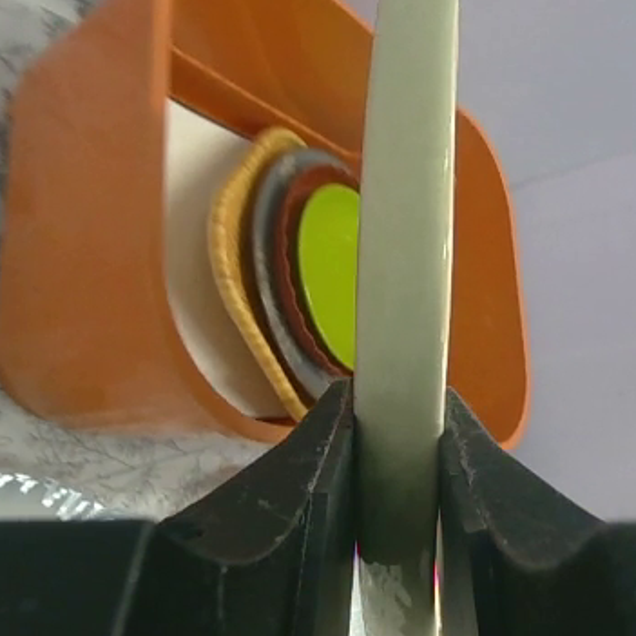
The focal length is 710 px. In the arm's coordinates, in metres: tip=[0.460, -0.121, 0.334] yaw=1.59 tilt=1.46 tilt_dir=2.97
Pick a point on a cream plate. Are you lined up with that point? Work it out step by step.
Cream plate: pixel (414, 196)
Spot straight below the gripper: left of the picture
Offset right in the picture ≈ -0.038 m (measured in the arm's xy plane; from this camera angle, the point appears right of the landing spot)
Offset up in the picture ≈ 0.018 m
Picture right, in the arm's axes = (cos(yaw), sin(yaw)) = (cos(1.59), sin(1.59)) = (-0.019, 1.000)
Picture up, in the arm's axes = (-sin(yaw), cos(yaw)) = (-1.000, -0.019)
Move = offset right × picture right + offset up × picture up = -0.038 × (-0.019, 1.000) + 0.018 × (-1.000, -0.019) = (-0.017, -0.038) m
Target = tip + move = (0.460, -0.121) + (-0.017, -0.038) = (0.443, -0.159) m
Distance to move = √((-0.017)² + (-0.038)²) = 0.042 m
Lined up (within 0.02 m)? 0.042 ≥ 0.02, so no
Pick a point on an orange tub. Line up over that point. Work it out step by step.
Orange tub: pixel (71, 287)
Spot straight below the gripper: left of the picture
Offset right in the picture ≈ 0.040 m
Offset up in the picture ≈ 0.103 m
Picture right, in the arm's axes = (cos(yaw), sin(yaw)) = (cos(1.59), sin(1.59)) = (-0.019, 1.000)
Picture up, in the arm's axes = (-sin(yaw), cos(yaw)) = (-1.000, -0.019)
Move = offset right × picture right + offset up × picture up = 0.040 × (-0.019, 1.000) + 0.103 × (-1.000, -0.019) = (-0.104, 0.038) m
Target = tip + move = (0.460, -0.121) + (-0.104, 0.038) = (0.356, -0.083) m
Distance to move = √((-0.104)² + 0.038²) = 0.111 m
Lined up before the move (within 0.02 m)? 0.111 ≥ 0.02, so no
